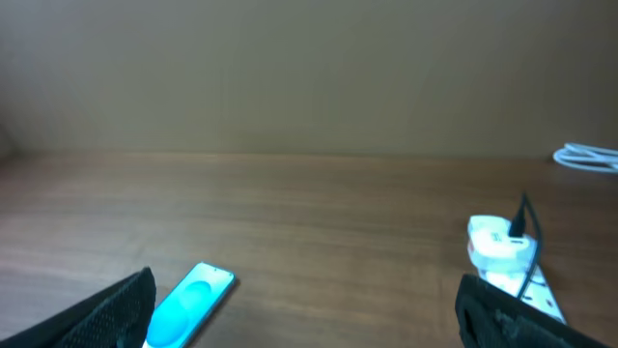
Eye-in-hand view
### Which way should you move, and how far in each direction, so you point directly at the phone, in centimeters?
14.8 centimeters to the left / 23.8 centimeters down

